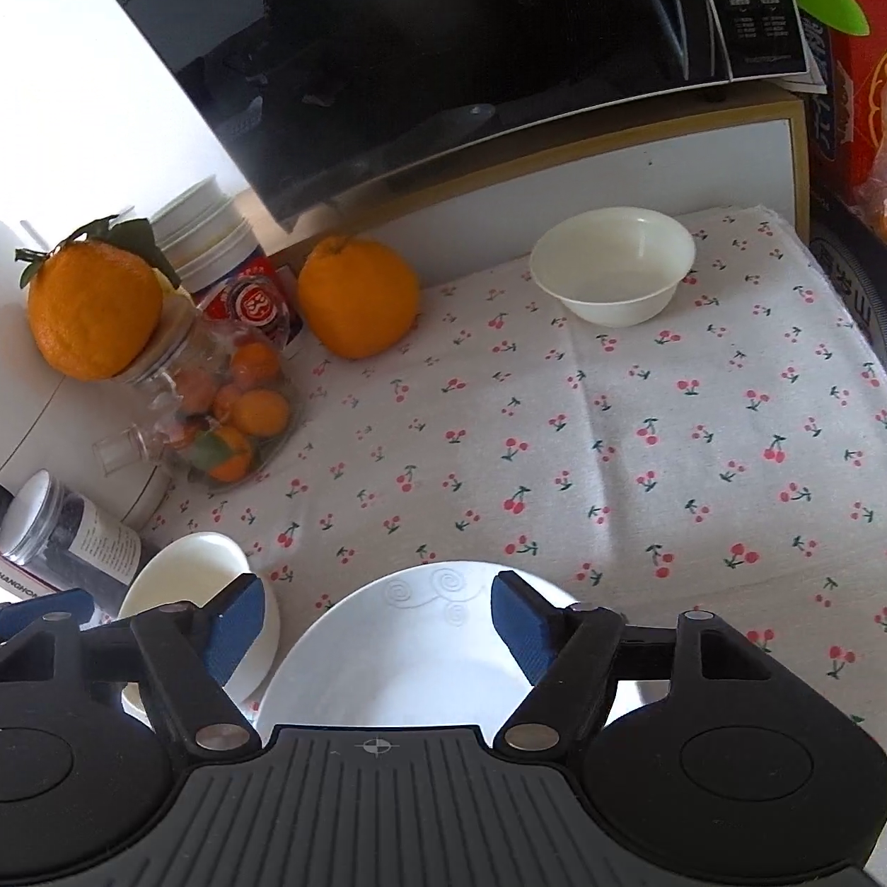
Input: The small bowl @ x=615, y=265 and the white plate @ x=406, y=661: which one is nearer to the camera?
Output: white plate
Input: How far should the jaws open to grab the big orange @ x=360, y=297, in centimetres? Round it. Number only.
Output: 10
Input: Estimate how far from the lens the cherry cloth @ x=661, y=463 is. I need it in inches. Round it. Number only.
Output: 10
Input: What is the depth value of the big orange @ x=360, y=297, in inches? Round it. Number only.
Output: 15
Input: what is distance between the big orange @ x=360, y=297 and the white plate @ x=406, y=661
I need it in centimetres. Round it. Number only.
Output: 25
